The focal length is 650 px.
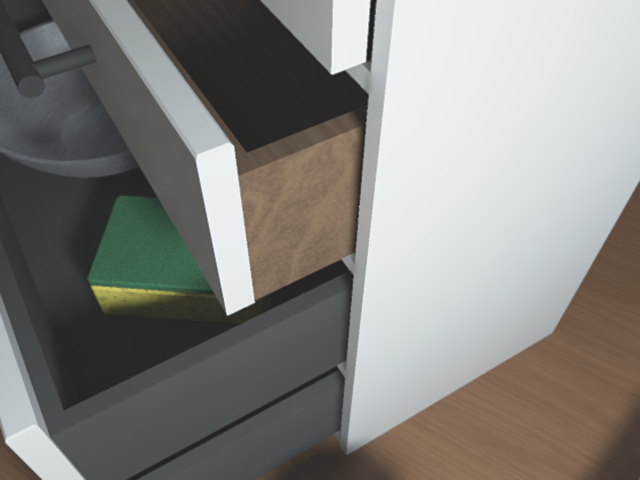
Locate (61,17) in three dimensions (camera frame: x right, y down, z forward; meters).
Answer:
(-0.136, -0.117, 0.340)

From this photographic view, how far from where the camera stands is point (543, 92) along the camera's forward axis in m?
0.240

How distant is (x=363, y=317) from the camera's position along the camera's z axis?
294mm

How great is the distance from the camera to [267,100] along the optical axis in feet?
1.098

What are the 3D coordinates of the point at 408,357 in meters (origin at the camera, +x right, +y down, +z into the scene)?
(0.050, 0.066, 0.362)

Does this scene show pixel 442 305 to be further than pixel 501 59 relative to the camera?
Yes

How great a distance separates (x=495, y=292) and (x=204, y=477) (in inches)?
7.65

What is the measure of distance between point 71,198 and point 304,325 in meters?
0.209

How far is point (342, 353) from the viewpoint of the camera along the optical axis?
34.6 centimetres

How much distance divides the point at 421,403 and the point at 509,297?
0.344 feet

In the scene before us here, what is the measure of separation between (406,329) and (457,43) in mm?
173

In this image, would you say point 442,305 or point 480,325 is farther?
point 480,325

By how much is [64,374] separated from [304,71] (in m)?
0.199

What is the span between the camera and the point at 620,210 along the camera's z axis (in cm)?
37.7

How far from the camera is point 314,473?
42.3 centimetres

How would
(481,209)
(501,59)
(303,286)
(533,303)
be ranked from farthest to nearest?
1. (533,303)
2. (303,286)
3. (481,209)
4. (501,59)

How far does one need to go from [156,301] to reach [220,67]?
0.433ft

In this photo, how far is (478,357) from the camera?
433mm

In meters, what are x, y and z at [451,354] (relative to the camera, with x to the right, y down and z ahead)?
(0.081, 0.071, 0.399)

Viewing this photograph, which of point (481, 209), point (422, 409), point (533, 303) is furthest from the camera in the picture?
point (422, 409)

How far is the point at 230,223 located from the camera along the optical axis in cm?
21.7

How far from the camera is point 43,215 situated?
1.360 feet
